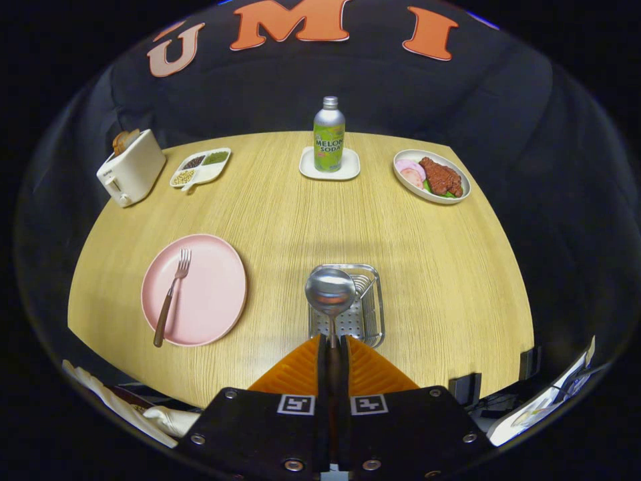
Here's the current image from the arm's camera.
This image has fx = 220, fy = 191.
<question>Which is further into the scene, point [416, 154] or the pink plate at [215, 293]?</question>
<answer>point [416, 154]</answer>
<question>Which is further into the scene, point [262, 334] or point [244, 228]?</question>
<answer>point [244, 228]</answer>
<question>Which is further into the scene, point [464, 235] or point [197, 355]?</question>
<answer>point [464, 235]</answer>
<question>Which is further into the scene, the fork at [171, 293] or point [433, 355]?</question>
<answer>the fork at [171, 293]</answer>
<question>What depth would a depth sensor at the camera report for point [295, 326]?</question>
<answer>approximately 28.2 centimeters</answer>
